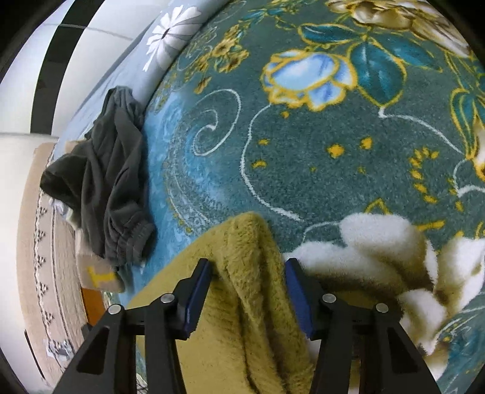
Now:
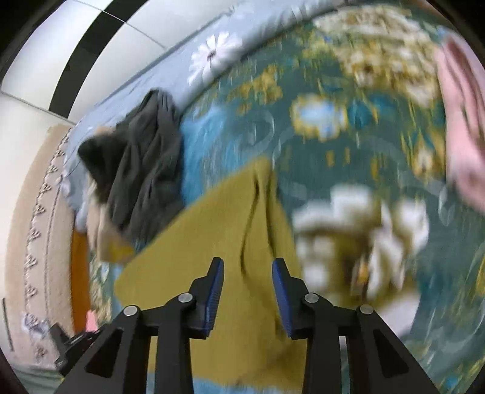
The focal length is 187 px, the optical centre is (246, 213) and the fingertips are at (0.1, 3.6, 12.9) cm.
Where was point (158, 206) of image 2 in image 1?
[124, 233]
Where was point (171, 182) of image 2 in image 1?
[134, 201]
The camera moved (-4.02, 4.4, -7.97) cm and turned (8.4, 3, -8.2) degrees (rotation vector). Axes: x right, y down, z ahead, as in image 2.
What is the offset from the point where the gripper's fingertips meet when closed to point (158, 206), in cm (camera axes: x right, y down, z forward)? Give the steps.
Match in image 1: (124, 233)
Lens distortion: too large to triangulate
Depth by eye ≈ 28.7 cm
Right of the camera ≈ -14.5 cm
Down from the camera ≈ -1.2 cm
Offset = (right, down, depth) - fingertips = (-14.5, -1.2, 28.7) - (0.1, 3.6, 12.9) = (-14.6, -4.8, 15.8) cm
Would the fingertips close on that exact spot? no
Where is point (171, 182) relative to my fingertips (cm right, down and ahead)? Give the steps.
Match in image 1: (134, 201)
Lens distortion: too large to triangulate
Depth by eye ≈ 31.7 cm
Right of the camera ≈ -13.5 cm
Down from the camera ≈ -5.6 cm
Offset = (right, down, depth) - fingertips = (-13.5, -5.6, 31.7) - (0.1, 3.6, 12.9) = (-13.6, -9.2, 18.8) cm
Would the fingertips close on that exact spot? no
